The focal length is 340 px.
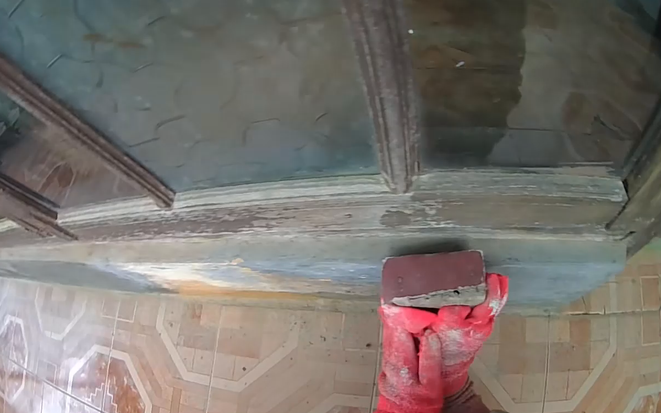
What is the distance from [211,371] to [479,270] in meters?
0.512

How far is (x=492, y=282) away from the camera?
0.285m

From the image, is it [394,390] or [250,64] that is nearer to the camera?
[250,64]

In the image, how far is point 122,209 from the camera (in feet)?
1.020

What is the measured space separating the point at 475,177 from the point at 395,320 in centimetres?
16.5

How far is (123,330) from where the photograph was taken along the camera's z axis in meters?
0.634

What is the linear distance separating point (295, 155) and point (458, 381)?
30.3 centimetres

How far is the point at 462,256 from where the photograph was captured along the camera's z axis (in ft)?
0.964

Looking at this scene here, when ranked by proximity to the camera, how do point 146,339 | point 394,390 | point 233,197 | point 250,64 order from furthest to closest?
point 146,339 → point 394,390 → point 233,197 → point 250,64

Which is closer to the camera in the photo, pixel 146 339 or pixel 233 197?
pixel 233 197

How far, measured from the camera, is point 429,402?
0.952 feet

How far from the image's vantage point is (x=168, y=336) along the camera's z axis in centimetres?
60.1

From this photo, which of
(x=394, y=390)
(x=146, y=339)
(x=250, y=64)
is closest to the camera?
(x=250, y=64)

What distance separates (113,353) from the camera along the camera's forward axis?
613mm

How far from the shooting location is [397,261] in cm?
31.1

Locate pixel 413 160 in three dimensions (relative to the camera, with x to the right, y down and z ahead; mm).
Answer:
(59, -33, 232)

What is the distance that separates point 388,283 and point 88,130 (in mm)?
287

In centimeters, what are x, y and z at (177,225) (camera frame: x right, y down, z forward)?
(-16.2, 1.7, 33.4)

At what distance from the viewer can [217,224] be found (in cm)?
32.4

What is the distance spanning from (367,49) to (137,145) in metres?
0.193

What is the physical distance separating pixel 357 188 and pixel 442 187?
0.216ft

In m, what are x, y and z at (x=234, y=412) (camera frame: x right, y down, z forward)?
(-0.160, 0.366, 0.501)
